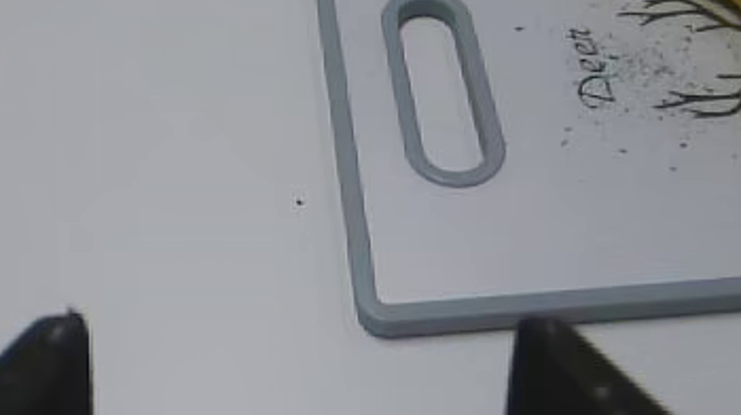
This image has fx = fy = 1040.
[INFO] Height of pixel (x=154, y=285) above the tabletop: 0.0 centimetres
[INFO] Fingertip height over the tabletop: 22.7 centimetres
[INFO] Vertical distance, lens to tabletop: 34.0 centimetres
